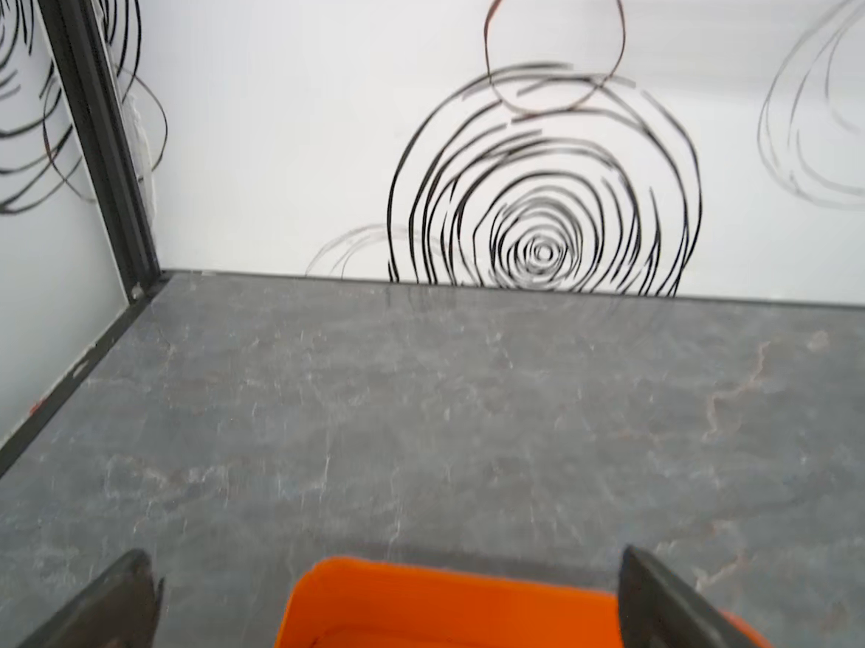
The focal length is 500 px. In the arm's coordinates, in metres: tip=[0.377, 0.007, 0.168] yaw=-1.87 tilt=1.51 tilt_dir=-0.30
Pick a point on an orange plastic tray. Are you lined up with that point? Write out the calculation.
Orange plastic tray: at (401, 645)
Going straight down, the gripper lands: below the picture
Offset right in the picture ~ 0.009 m
Offset up in the picture ~ 0.066 m
Picture right, in the arm's axes = (cos(yaw), sin(yaw)) = (cos(-1.87), sin(-1.87)) = (-0.295, -0.956)
Picture up, in the arm's axes = (-sin(yaw), cos(yaw)) = (0.956, -0.295)
Move = offset right * picture right + offset up * picture up = 0.009 * (-0.295, -0.956) + 0.066 * (0.956, -0.295) = (0.060, -0.028) m
Target = tip + move = (0.377, 0.007) + (0.060, -0.028) = (0.437, -0.021) m
Length of the move = sqrt(0.060**2 + (-0.028)**2) = 0.066 m
Lined up (within 0.02 m)? 0.066 >= 0.02, so no
